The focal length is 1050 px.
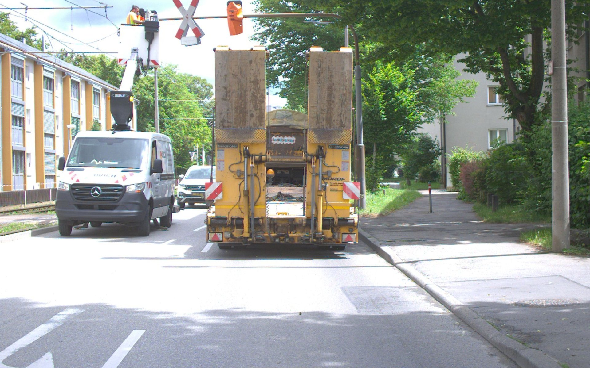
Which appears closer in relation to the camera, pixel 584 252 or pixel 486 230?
pixel 584 252

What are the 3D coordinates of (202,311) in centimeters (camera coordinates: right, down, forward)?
(-98, 140, 1129)

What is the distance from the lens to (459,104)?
180 feet

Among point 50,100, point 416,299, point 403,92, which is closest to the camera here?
point 416,299

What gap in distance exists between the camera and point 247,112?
16.8 m

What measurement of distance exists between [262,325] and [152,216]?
12372mm

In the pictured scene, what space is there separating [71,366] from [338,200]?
9260mm

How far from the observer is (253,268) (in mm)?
16223

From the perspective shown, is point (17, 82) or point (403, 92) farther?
point (17, 82)

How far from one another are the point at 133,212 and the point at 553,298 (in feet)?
39.2

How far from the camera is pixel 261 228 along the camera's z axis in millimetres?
17000

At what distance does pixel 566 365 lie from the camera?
767cm

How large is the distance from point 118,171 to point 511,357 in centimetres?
1509

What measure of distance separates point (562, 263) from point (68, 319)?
7.73 meters

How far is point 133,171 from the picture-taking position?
22498mm

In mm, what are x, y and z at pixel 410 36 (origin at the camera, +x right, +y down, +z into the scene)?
(2616, -3194, 23405)

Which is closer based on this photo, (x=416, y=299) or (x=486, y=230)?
(x=416, y=299)

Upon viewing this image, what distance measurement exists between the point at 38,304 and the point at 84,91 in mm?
64224

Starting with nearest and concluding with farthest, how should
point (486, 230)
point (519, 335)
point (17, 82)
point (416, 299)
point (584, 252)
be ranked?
point (519, 335)
point (416, 299)
point (584, 252)
point (486, 230)
point (17, 82)

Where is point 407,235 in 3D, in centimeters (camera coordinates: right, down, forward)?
(235, 114, 2165)

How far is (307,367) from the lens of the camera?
8.18 m

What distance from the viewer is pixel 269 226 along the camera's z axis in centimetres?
1710

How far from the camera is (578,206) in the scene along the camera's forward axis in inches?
754
